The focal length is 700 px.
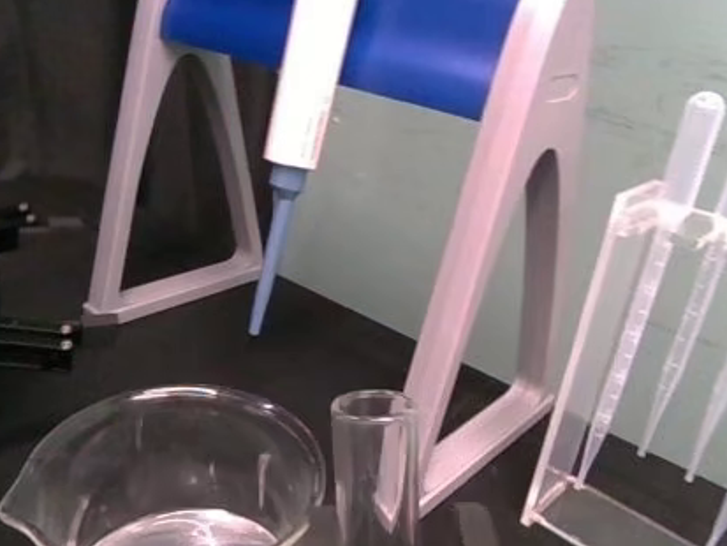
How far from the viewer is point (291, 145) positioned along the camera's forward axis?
0.360 metres

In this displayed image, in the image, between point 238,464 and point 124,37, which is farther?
point 124,37

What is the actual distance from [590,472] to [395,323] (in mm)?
564

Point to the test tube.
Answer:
(372,508)

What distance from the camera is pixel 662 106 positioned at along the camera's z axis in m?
0.663

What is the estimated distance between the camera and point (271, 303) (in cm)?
58.3

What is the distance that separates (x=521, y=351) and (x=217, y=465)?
24.5cm

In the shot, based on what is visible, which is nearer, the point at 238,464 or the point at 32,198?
the point at 238,464

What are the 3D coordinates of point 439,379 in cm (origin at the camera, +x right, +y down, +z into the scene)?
(3.7, 5.2, 33.6)

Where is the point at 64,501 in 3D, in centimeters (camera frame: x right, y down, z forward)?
(-9.9, 7.5, 22.1)

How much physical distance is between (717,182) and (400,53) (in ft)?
1.410

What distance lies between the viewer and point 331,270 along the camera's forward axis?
100.1 cm

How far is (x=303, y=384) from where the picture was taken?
19.15 inches

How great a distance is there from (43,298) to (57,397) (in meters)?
0.136

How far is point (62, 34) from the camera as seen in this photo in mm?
750

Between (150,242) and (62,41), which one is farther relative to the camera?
(62,41)

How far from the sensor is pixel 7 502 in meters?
0.201

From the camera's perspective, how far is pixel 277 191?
0.374 metres
